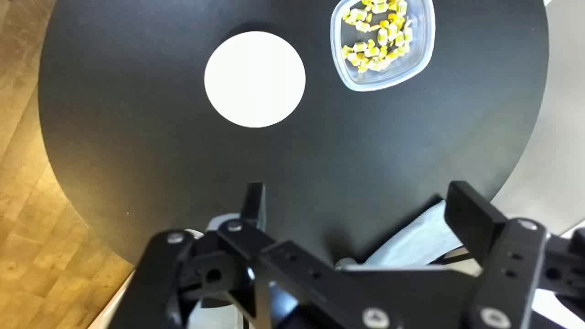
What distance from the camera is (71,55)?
0.55 metres

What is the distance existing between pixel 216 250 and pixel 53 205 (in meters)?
1.91

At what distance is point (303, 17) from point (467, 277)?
554 millimetres

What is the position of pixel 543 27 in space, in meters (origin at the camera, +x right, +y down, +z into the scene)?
(0.476, -0.265, 0.641)

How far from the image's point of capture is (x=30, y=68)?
129.9 cm

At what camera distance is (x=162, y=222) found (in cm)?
77.1

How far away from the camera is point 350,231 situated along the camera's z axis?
0.87m

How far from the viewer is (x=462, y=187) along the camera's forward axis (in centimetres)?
15.0

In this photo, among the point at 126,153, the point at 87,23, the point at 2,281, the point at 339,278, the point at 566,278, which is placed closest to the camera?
the point at 339,278

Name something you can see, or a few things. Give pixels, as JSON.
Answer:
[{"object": "clear container", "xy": [388, 81]}]

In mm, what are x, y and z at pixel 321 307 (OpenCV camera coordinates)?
(6, 31, 74)

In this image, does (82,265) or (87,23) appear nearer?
(87,23)

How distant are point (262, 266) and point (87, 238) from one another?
79.66 inches

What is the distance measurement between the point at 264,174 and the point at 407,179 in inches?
13.46

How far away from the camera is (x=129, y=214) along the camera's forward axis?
0.75 meters

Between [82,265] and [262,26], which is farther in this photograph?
[82,265]

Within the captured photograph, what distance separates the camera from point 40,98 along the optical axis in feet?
1.91

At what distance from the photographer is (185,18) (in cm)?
54.5
